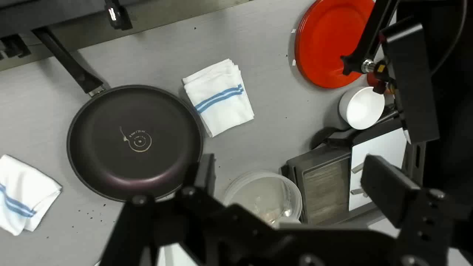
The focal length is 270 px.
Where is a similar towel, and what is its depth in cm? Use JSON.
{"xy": [219, 98], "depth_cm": 69.5}
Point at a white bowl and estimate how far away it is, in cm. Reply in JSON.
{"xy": [362, 107], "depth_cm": 79.9}
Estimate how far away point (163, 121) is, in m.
0.69
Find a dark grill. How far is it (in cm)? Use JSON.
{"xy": [325, 184], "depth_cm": 84.9}
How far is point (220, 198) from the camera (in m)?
0.84
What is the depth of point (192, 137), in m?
0.70
